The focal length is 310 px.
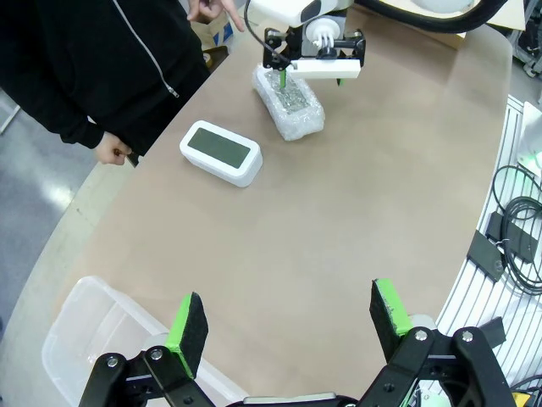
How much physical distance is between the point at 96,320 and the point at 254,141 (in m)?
0.426

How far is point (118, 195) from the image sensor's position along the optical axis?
0.547 metres

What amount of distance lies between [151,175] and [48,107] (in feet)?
0.903

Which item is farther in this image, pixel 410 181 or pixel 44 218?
pixel 44 218

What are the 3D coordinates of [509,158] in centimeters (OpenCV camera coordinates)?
(61.5, -12.4, 61.0)

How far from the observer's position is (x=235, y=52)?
0.623 meters

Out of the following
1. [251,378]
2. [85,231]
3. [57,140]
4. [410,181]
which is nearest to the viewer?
[251,378]

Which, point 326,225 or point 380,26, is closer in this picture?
point 326,225

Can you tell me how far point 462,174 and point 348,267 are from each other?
0.271 m

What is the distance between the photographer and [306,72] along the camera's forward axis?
12.36 inches

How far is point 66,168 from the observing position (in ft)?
5.519

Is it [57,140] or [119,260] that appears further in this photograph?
[57,140]

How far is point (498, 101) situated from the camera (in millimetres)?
505

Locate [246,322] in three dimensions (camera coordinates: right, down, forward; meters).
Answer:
(-0.037, 0.177, 0.447)

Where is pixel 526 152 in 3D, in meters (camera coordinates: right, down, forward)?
(0.682, -0.147, 0.601)

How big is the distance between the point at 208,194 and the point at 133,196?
155 mm

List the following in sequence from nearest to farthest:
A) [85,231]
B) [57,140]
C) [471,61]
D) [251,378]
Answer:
1. [251,378]
2. [471,61]
3. [85,231]
4. [57,140]

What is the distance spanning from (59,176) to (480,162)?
7.035 ft

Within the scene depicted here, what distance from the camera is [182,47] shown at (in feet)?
2.036

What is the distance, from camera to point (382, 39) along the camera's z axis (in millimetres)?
588

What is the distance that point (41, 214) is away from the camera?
1.610 metres

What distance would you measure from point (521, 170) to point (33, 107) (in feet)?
3.703

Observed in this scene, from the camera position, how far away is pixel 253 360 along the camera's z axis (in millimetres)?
426
